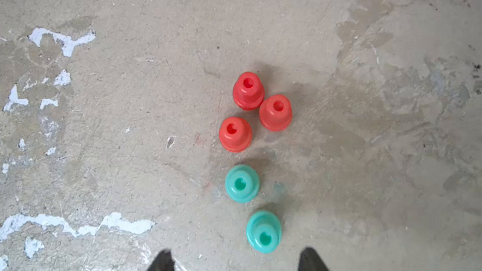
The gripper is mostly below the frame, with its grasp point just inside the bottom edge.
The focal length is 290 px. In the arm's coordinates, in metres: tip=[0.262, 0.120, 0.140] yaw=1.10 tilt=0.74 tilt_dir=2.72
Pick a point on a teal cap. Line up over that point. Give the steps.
Teal cap: at (263, 224)
Going straight down, the gripper lands at: (243, 223)
Offset right in the image ~ 0.013 m
Offset up in the image ~ 0.002 m
Image right, in the arm's axes = (cos(yaw), sin(yaw)) = (cos(1.10), sin(1.10)) = (0.454, 0.891)
Image up, in the arm's axes = (-sin(yaw), cos(yaw)) = (-0.891, 0.454)
Move = offset right * image right + offset up * image up = 0.013 * (0.454, 0.891) + 0.002 * (-0.891, 0.454) = (0.004, 0.012) m
Target = tip + move = (0.262, 0.120) + (0.004, 0.012) = (0.266, 0.132) m
Distance to move = sqrt(0.004**2 + 0.012**2) = 0.013 m
Lined up already (within 0.02 m)? 0.013 < 0.02, so yes
